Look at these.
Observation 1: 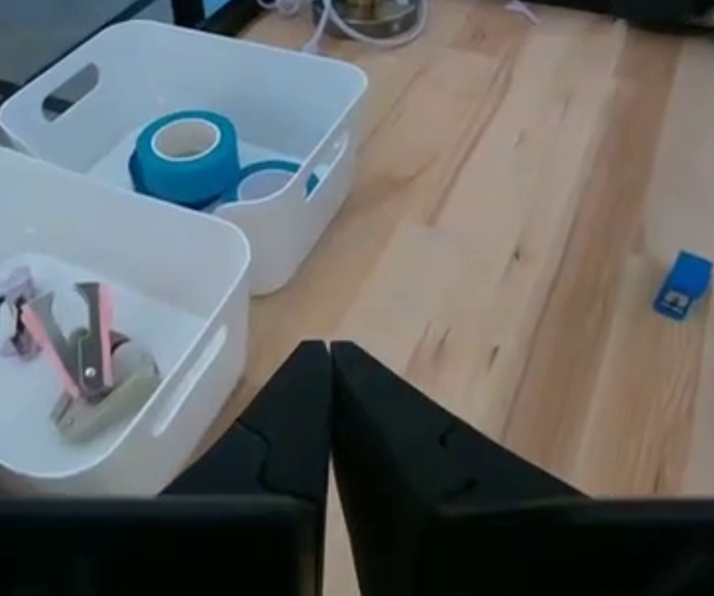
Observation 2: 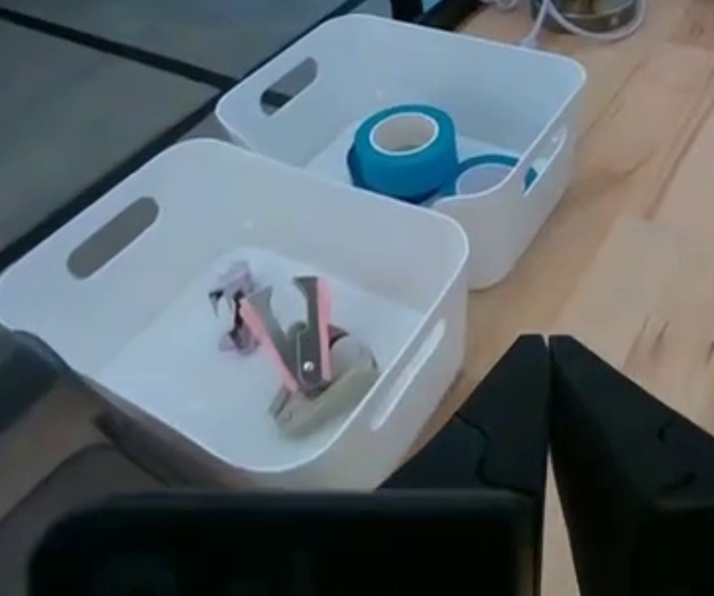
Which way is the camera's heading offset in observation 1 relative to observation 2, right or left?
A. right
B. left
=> A
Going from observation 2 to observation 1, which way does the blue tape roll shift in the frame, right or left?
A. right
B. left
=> B
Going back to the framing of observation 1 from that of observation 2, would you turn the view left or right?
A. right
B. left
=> A
